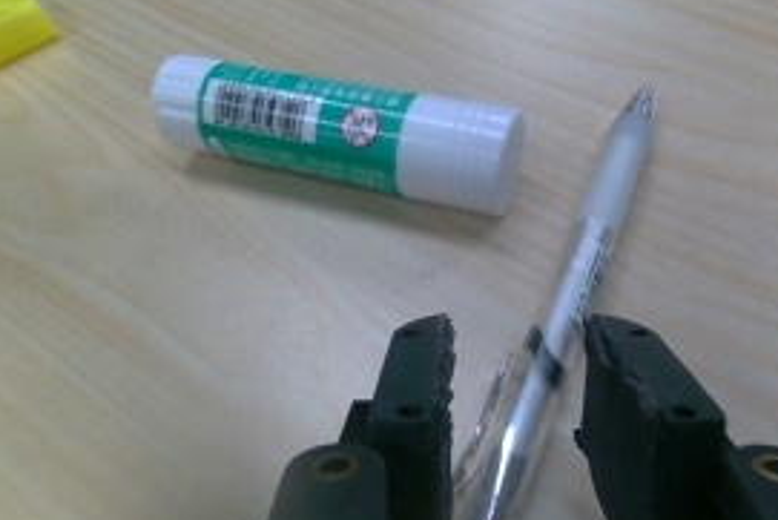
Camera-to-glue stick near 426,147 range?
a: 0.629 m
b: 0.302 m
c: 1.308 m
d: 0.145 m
d
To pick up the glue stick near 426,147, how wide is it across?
0.024 m
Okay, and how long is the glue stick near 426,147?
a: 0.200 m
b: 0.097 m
b
